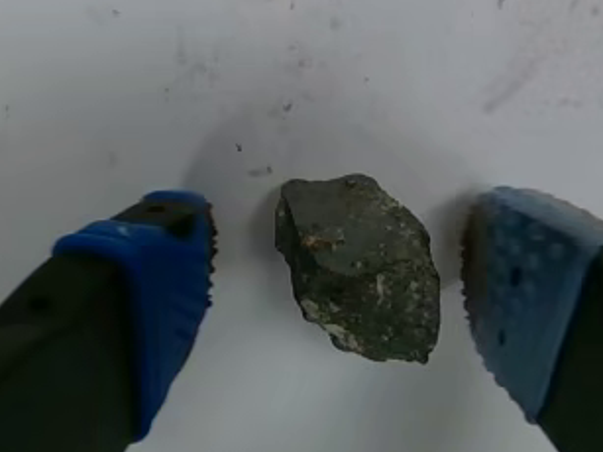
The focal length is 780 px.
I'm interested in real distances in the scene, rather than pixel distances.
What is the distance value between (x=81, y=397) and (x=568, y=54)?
81 mm

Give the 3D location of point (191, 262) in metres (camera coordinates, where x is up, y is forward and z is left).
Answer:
(-0.006, 0.119, 0.017)

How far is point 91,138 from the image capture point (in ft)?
0.365

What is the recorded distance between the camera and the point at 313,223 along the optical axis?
0.106 metres

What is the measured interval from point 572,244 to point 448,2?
0.120 ft

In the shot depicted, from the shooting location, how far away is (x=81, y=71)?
107 mm

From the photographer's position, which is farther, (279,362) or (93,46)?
(279,362)

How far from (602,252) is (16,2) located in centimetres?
8.5

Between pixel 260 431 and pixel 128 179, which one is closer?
pixel 128 179

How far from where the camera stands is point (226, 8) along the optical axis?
0.344 ft

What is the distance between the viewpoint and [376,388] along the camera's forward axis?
131mm

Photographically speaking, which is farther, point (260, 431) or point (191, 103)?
point (260, 431)

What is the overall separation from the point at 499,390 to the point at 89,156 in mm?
78

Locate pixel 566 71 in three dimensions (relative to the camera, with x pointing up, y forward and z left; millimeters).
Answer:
(22, 110, -37)

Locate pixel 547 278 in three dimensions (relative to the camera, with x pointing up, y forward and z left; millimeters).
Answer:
(-7, 110, -34)

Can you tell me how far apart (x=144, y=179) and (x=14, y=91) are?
2.2 centimetres

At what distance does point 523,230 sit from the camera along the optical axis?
4.54 inches

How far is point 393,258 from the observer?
103mm

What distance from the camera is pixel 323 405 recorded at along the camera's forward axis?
0.435 feet

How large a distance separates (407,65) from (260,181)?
1.06 inches

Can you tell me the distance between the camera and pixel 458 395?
0.133 metres
